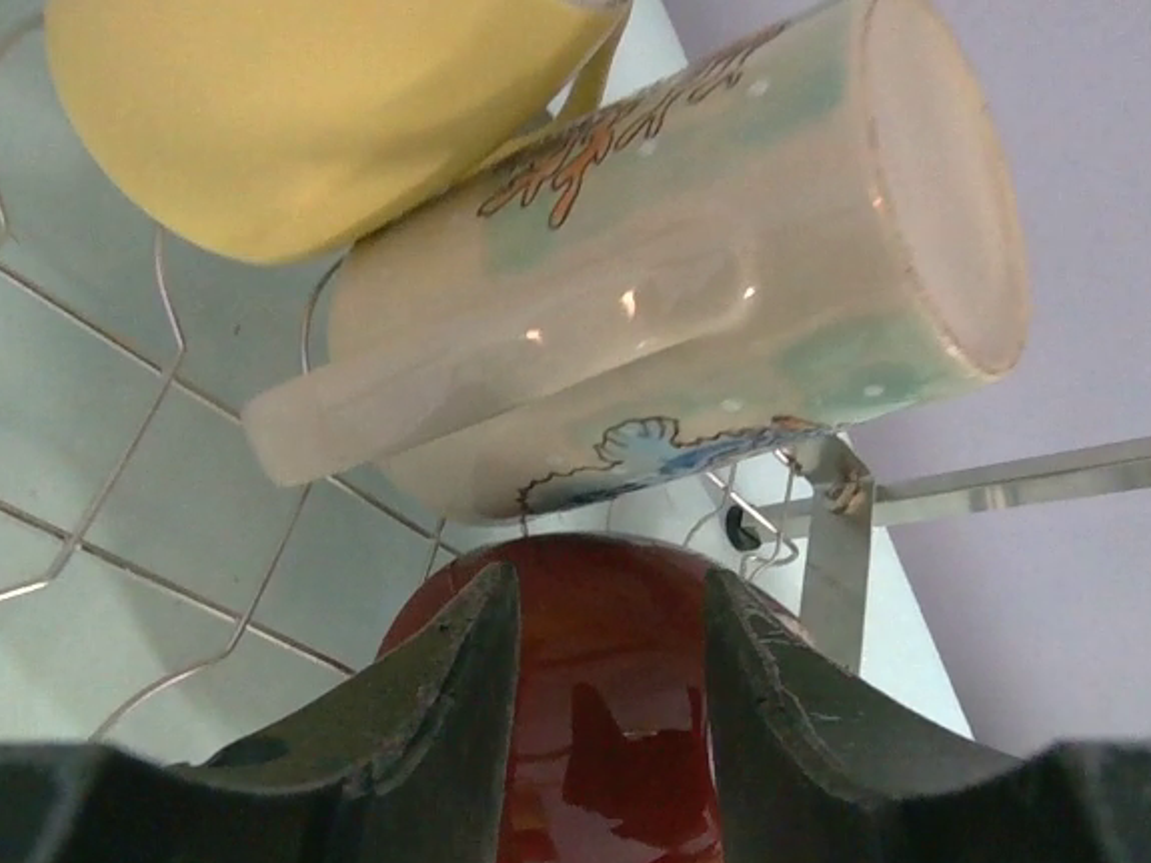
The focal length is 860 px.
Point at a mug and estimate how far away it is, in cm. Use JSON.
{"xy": [725, 275], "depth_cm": 14.0}
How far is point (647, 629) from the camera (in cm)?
14.6
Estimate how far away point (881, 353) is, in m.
0.140
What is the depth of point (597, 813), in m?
0.137
